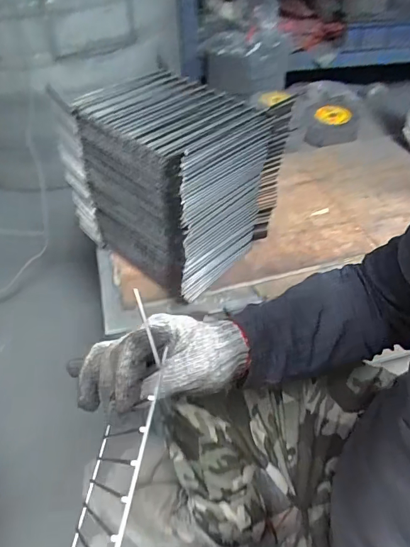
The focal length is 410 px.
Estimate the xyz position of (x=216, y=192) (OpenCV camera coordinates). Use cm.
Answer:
(1.7, -11.8, 59.5)

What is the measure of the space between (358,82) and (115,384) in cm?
231.6

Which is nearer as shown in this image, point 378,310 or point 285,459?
point 378,310

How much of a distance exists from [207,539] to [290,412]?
1.169ft

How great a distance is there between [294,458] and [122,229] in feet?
1.414

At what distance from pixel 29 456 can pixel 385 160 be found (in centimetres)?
113.4

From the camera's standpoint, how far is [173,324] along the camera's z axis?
14.93 inches

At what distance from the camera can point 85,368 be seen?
372 mm

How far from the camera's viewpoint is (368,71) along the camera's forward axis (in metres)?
2.184

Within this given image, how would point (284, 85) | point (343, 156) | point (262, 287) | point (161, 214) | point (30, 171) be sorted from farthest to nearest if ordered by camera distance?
1. point (284, 85)
2. point (30, 171)
3. point (343, 156)
4. point (262, 287)
5. point (161, 214)

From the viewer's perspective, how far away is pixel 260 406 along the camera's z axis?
55.3cm

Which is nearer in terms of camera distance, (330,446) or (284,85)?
(330,446)

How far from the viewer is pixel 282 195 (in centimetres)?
92.5

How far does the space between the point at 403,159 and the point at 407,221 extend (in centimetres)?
26.6

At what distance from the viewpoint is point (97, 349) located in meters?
0.385

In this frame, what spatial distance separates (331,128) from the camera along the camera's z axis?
1082 millimetres

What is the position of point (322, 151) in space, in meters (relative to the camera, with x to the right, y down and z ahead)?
(0.300, -0.311, 1.049)

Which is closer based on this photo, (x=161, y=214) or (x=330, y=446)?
(x=330, y=446)

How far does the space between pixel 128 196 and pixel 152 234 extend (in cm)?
6.8

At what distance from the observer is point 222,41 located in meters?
1.767

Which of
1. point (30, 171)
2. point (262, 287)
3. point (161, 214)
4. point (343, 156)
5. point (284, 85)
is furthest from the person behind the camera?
point (284, 85)

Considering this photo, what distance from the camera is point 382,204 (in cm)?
89.9

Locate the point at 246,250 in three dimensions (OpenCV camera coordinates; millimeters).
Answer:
(78, -43, 773)
